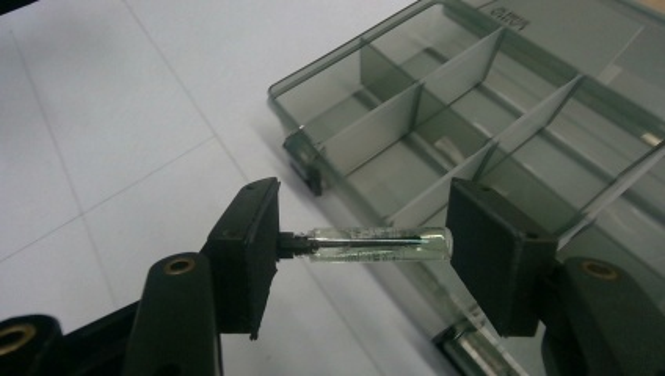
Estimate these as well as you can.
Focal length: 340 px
Input: Which is nearest the camera out of the spot at pixel (523, 201) and the spot at pixel (126, 55)?
Output: spot at pixel (523, 201)
Input: If you measured from the camera, would the spot at pixel (406, 122) or the spot at pixel (411, 303) be closer?
Output: spot at pixel (411, 303)
Input: What's the z-distance of the spot at pixel (419, 334) from the camera? Give it in cm. Leave out the unit.
Output: 15.8
Input: I want to know how far the spot at pixel (460, 246) is from the camera. Give it in cm. Leave out the unit.
Output: 8.7
Input: How far away from the viewer does the spot at pixel (107, 185) sit? Give it in cm. Leave out the unit.
Output: 21.2
